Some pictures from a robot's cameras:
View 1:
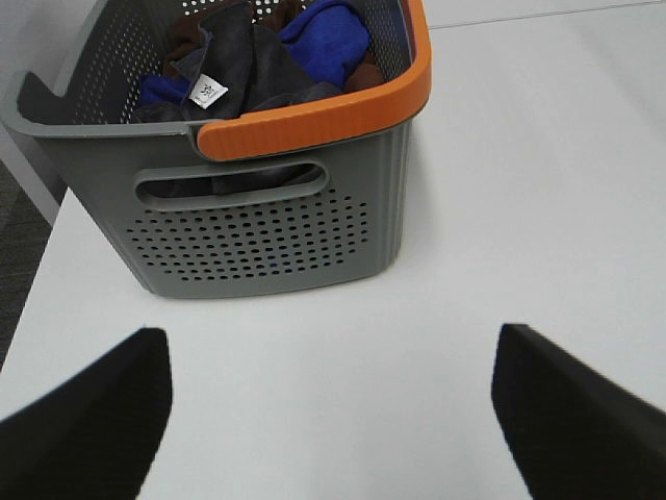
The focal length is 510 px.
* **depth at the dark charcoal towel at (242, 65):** 18.5 inches
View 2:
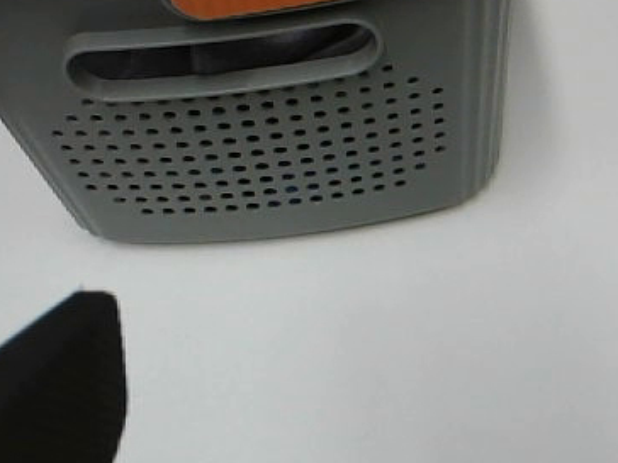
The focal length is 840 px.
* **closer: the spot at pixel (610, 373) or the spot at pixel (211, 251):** the spot at pixel (610, 373)
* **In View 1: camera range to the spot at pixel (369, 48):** 21.4 inches
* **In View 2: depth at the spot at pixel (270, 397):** 15.6 inches
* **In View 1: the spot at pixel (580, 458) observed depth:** 3.4 inches
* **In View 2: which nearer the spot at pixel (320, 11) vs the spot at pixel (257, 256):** the spot at pixel (320, 11)
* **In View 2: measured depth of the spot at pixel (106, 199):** 16.1 inches
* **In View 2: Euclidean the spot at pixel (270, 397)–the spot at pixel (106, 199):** 4.8 inches
